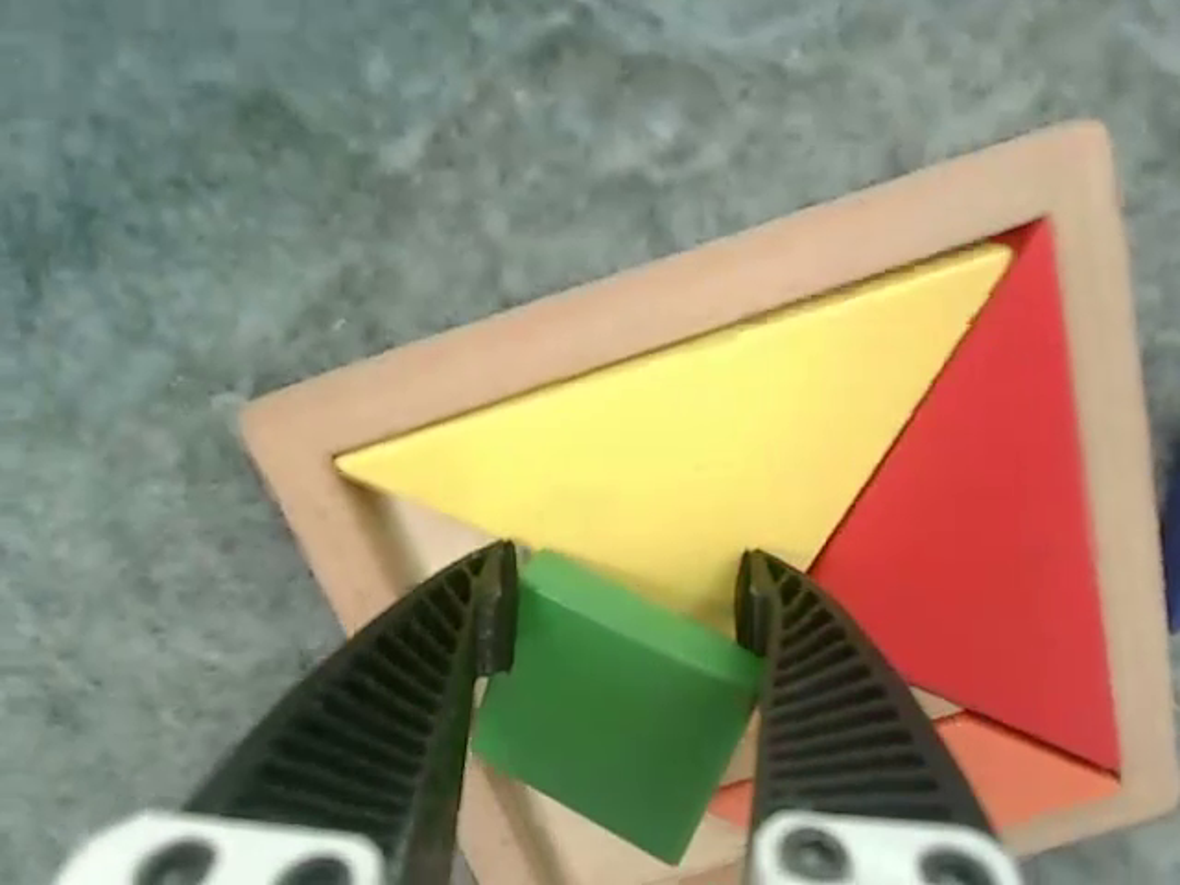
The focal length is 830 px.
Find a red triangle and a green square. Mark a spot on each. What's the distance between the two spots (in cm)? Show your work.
Red triangle: at (978, 535), depth ≈ 12.5 cm
Green square: at (620, 710), depth ≈ 11.5 cm
Offset in the image plane ≈ 5.8 cm
Depth offset = 12.5 − 11.5 = 1.0 cm
Straight-line distance = √(offset in the image plane² + depth offset²) = √(5.8² + 1.0²) = 5.9 cm
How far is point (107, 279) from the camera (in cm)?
11.2
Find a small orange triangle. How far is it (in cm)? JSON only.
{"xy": [996, 767], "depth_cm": 14.0}
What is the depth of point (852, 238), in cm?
11.3
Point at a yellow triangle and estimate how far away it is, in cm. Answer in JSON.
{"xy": [701, 434], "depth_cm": 11.8}
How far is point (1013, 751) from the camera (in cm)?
13.9
